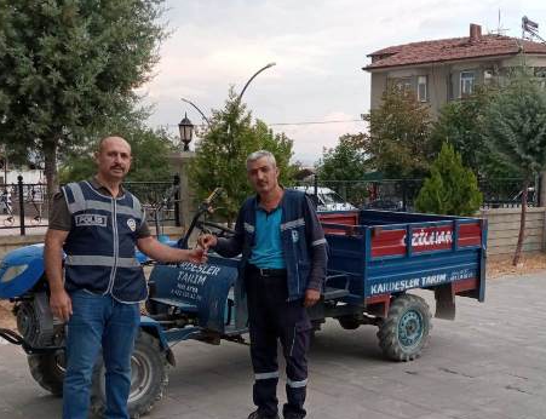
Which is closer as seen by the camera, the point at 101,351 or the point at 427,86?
the point at 101,351

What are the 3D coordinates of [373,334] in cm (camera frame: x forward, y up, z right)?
(760, -142, 113)

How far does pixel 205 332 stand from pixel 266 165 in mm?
1589

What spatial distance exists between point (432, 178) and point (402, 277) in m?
7.39

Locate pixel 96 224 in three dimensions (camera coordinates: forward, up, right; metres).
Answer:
(4.00, -0.09, -1.06)

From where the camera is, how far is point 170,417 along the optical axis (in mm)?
4848

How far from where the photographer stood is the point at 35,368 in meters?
5.10

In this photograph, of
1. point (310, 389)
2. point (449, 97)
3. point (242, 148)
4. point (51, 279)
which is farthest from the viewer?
point (449, 97)

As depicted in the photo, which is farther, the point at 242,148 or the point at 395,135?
the point at 395,135

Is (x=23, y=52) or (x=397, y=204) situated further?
(x=397, y=204)

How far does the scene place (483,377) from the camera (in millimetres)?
5980

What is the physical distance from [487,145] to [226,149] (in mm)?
6479

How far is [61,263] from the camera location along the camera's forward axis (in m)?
3.94

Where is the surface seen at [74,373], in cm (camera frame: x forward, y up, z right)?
(398, -98, -119)

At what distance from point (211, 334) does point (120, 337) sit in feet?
4.01

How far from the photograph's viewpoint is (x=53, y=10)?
25.0 ft

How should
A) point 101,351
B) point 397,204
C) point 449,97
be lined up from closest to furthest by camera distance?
point 101,351
point 397,204
point 449,97

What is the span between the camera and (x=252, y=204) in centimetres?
474

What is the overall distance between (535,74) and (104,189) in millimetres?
11796

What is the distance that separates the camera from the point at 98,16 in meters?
8.09

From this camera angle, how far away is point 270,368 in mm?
4667

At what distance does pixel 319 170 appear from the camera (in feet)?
97.9

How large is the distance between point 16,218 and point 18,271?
5704 mm
